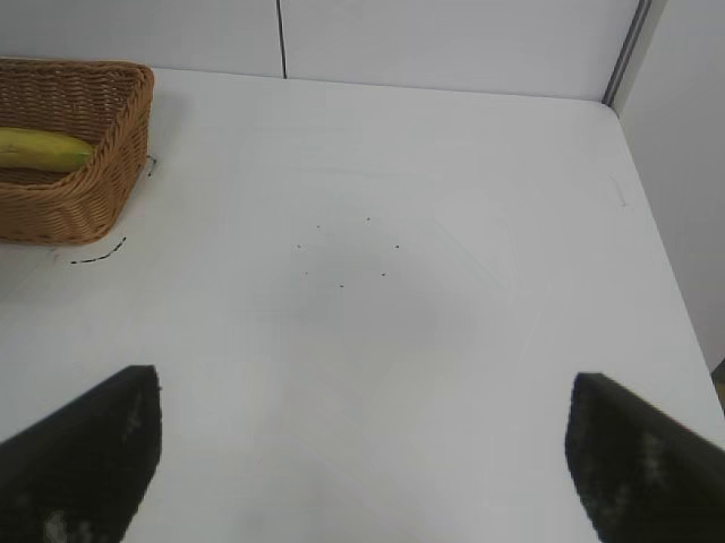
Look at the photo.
<question>From the camera, how far is point column 408, row 36, in millimetres?</question>
<answer>approx. 678 millimetres</answer>
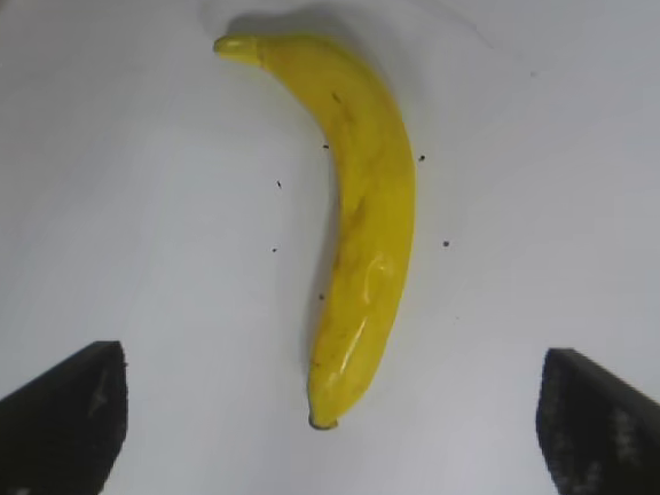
<question>From the camera, how far is point column 68, row 40, in millimetres?</question>
<answer>approx. 309 millimetres</answer>
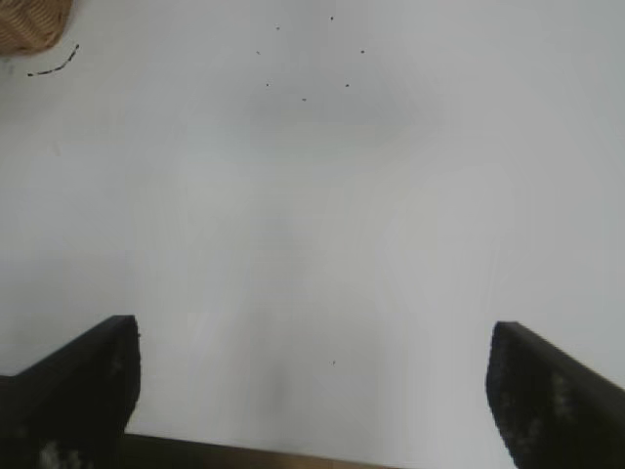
<question>From the camera, how far is point column 439, row 449, in millimetres?</question>
<answer>approx. 307 millimetres</answer>
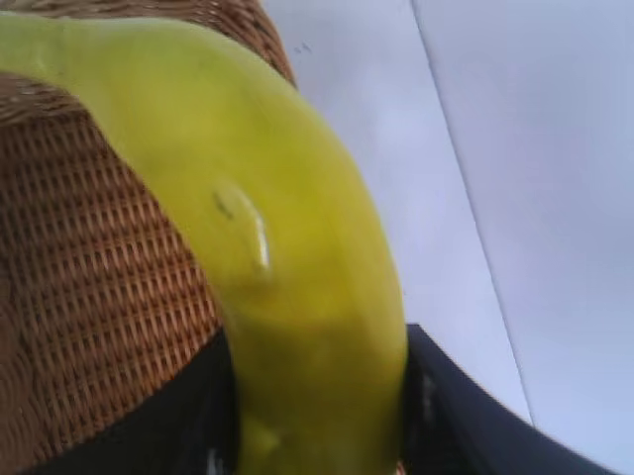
<question>From the camera, how far is point column 345, row 380, in millimetres?</question>
<answer>approx. 90 millimetres</answer>
